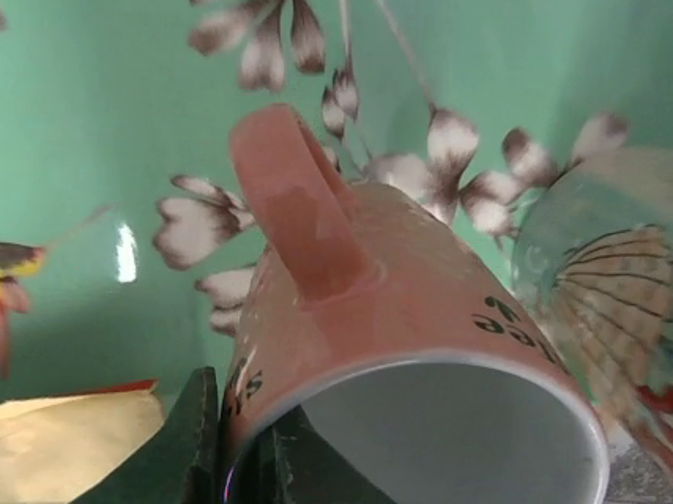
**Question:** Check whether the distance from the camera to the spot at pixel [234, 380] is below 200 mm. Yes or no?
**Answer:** yes

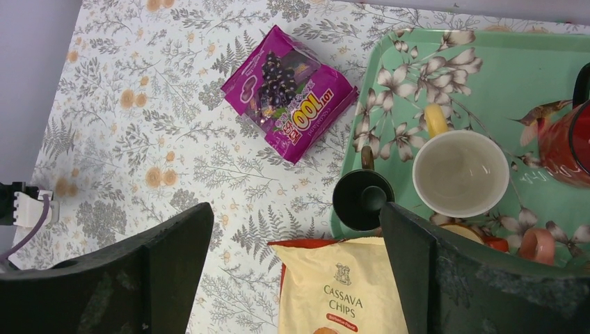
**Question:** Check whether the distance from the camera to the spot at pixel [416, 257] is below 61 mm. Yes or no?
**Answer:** no

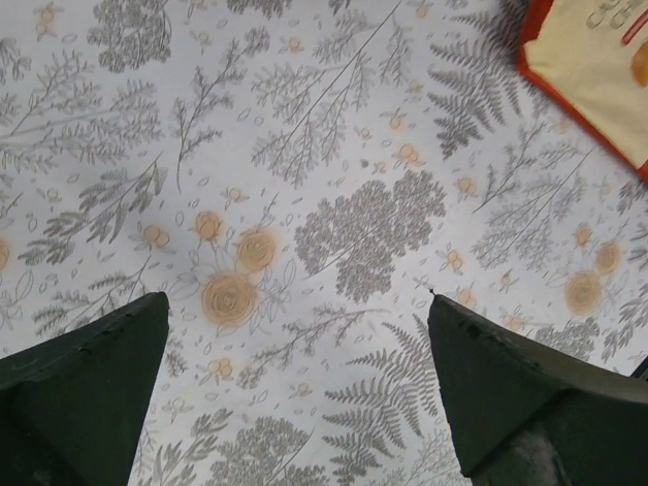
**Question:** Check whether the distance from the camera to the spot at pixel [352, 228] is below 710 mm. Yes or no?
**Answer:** yes

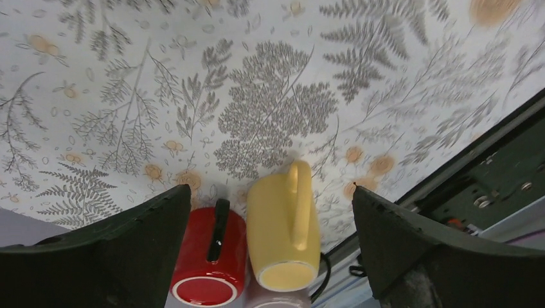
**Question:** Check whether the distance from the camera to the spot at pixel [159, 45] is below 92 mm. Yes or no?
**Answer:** no

